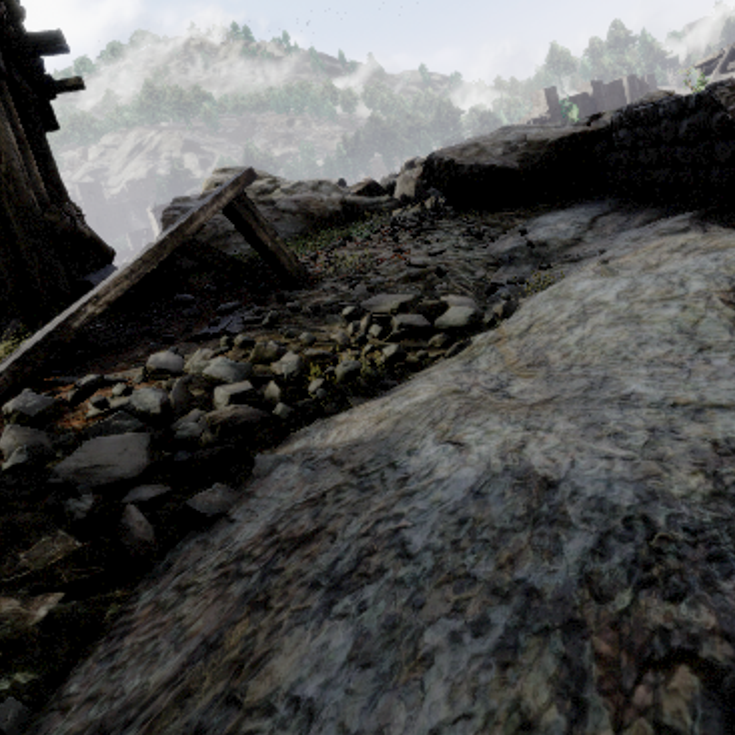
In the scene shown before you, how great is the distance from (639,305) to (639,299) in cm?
7

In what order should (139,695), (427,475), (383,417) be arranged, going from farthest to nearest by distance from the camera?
(383,417) > (427,475) > (139,695)

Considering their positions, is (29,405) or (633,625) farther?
(29,405)

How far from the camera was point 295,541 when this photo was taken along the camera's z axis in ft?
5.48

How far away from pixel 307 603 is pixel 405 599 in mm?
232

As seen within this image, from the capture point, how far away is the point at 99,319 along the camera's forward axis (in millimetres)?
5070

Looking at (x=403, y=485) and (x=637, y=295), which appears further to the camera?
(x=637, y=295)

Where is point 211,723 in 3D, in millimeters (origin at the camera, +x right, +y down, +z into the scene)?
(-249, 569, 1187)

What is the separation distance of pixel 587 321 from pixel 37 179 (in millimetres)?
5894

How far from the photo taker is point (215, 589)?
5.24 ft

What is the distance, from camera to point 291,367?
2791mm

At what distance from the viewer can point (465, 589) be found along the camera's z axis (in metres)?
1.23

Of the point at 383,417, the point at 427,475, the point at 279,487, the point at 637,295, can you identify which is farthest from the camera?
the point at 637,295

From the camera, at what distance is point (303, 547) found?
5.34 feet

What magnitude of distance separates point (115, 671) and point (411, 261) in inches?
134

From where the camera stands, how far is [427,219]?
6.89m

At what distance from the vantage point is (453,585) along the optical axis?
1251 millimetres

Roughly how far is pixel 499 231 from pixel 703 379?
159 inches

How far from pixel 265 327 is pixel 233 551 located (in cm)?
201

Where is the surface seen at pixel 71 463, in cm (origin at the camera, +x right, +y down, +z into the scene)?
(-91, 28, 215)

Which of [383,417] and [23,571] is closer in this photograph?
[23,571]

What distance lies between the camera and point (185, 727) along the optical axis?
3.95ft

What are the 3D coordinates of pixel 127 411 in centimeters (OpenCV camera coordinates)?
(-94, 15, 269)
